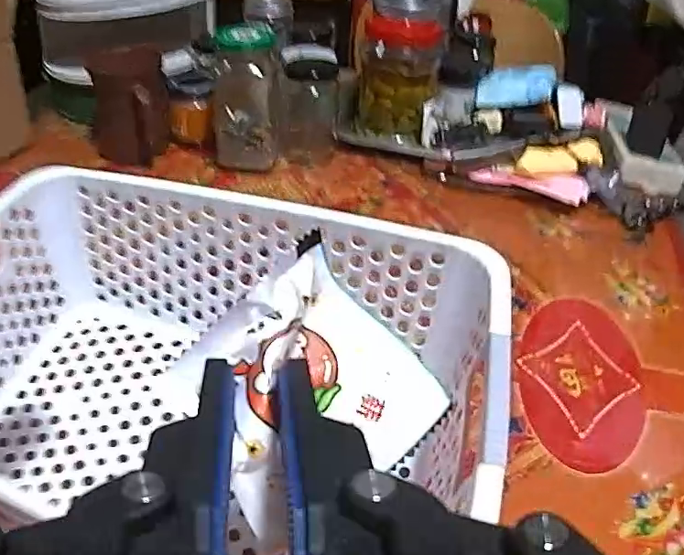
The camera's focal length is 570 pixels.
**Question:** how far away is the spot at (266, 385) from the camera in this shot
In centimeters, please. Answer in JSON.
**Answer:** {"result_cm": 13.8}

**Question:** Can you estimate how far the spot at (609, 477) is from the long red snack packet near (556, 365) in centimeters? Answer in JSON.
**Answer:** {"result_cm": null}

**Question:** Give a pixel on a white snack packet, and its distance along the optical axis in centimeters. Answer in JSON.
**Answer:** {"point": [349, 377], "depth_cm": 14.9}

**Question:** How far do you reckon the spot at (137, 110) is from the spot at (628, 191) in centimeters? Answer in JSON.
**Answer:** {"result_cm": 55.3}

